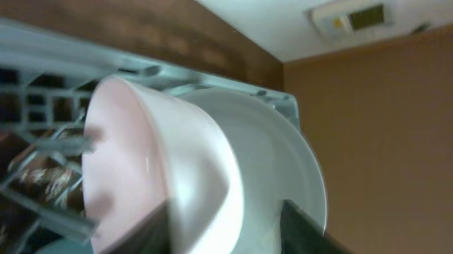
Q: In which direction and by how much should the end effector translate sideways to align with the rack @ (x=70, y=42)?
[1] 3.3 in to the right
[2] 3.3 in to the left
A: [2] 3.3 in to the left
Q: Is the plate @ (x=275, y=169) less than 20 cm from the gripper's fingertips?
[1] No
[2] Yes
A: [2] Yes
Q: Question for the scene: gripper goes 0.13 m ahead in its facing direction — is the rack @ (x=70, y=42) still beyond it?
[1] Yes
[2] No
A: [2] No
